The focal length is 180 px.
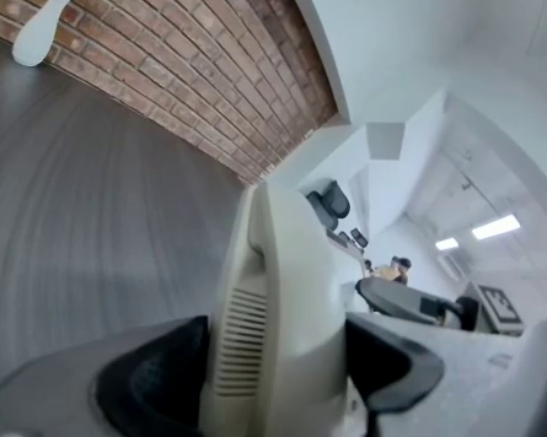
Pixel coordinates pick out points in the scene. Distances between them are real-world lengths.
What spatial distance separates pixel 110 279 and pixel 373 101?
1339 millimetres

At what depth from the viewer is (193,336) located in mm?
76

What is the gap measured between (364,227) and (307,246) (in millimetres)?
3855

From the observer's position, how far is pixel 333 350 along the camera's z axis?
7.3 centimetres

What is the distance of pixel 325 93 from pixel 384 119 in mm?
362

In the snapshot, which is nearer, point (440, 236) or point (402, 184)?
point (402, 184)

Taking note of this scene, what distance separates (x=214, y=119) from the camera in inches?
29.10

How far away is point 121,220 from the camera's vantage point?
25.0cm

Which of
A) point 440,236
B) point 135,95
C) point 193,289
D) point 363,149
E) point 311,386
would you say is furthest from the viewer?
point 440,236

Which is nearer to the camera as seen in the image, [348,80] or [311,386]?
[311,386]

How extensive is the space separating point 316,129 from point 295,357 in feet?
4.055

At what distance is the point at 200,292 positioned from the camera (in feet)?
0.956

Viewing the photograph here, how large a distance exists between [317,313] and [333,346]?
18mm

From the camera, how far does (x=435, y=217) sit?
380.8cm

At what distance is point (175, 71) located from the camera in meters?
0.512

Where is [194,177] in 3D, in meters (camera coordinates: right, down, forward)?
(-0.259, -0.138, 0.577)

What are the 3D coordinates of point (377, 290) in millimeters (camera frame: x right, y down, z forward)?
(100, 68, 157)

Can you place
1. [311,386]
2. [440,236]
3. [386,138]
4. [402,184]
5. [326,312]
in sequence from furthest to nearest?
[440,236] → [402,184] → [386,138] → [326,312] → [311,386]

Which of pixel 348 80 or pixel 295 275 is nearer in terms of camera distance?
pixel 295 275

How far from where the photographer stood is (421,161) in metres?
2.305

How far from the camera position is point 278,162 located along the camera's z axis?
1158mm

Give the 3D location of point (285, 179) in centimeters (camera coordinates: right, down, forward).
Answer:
(7.6, -23.9, 112.8)

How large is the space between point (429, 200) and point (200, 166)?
4955mm
